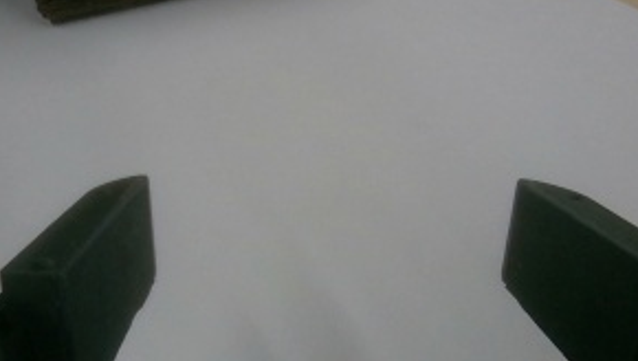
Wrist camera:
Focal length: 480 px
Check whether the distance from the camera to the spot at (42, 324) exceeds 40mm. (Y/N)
Y
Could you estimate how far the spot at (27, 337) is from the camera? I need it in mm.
about 64mm
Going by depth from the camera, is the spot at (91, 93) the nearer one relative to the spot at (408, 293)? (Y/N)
N
